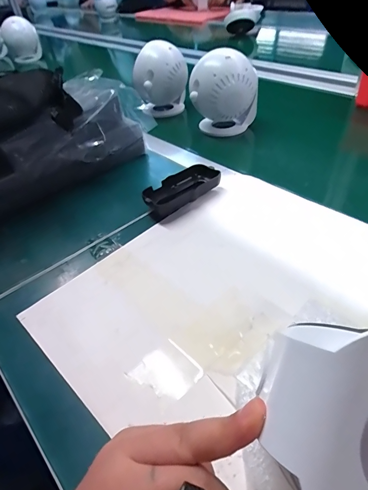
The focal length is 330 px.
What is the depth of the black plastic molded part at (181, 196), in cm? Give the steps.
Endpoints: (150, 210), (219, 170)
Actual size ≈ 10.9 cm
Apparent size = √((219 − 150)² + (210 − 170)²) = 80 px
Distance = focal length × actual size / apparent size = 330 × 10.9 / 80 = 45.0 cm
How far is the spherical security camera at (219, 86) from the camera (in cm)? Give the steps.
Endpoints: (223, 47), (223, 137)
Actual size ≈ 16.0 cm
Apparent size = 137 − 47 = 90 px
Distance = focal length × actual size / apparent size = 330 × 16.0 / 90 = 58.7 cm
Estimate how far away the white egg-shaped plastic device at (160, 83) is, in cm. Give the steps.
Endpoints: (160, 39), (160, 118)
Actual size ≈ 16.1 cm
Apparent size = 118 − 39 = 79 px
Distance = focal length × actual size / apparent size = 330 × 16.1 / 79 = 67.3 cm
